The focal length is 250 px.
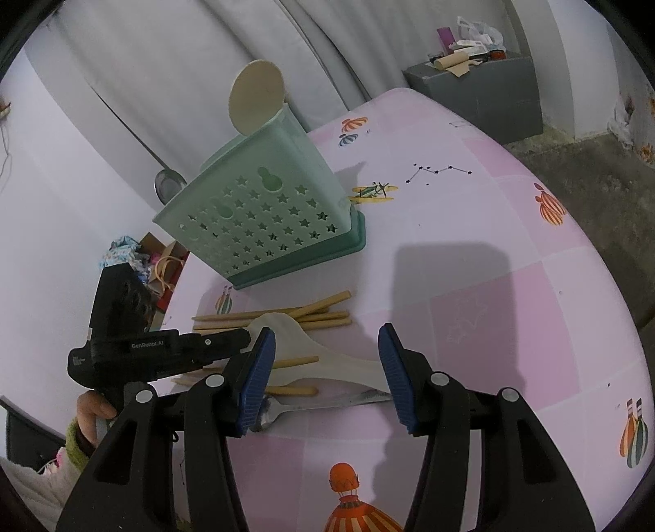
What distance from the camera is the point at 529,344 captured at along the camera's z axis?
0.11 metres

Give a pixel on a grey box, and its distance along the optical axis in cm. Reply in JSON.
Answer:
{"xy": [479, 90], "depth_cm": 63.8}

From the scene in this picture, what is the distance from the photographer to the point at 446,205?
21.0 cm

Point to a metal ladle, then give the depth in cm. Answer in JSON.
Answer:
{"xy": [168, 183], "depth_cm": 24.5}

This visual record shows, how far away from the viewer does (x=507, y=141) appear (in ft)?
2.59

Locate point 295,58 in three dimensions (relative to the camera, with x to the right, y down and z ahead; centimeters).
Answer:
(-11.2, -81.7, 70.8)

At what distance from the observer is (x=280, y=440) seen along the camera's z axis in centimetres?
16.4

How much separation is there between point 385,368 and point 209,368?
221 mm

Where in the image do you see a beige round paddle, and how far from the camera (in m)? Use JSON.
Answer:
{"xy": [257, 96], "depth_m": 0.138}

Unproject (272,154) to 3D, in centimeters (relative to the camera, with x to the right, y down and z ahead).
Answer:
(-3.8, -8.5, 16.7)

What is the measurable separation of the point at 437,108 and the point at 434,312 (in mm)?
362

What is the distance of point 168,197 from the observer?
0.799ft

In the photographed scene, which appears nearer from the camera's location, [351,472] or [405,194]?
[351,472]

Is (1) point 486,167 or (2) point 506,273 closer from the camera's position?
(2) point 506,273

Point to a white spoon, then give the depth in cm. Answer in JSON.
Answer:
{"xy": [328, 362], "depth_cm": 17.3}

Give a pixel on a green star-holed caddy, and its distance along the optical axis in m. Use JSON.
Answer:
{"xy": [266, 220], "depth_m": 0.222}

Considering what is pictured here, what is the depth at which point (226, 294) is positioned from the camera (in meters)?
0.33

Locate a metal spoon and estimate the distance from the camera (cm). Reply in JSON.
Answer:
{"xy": [310, 403], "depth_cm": 17.3}

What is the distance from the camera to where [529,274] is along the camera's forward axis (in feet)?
0.44

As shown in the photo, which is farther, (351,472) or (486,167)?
(486,167)

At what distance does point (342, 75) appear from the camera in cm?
80.7

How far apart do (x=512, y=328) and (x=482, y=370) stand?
3.4 cm

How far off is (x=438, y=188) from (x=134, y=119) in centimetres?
151.2
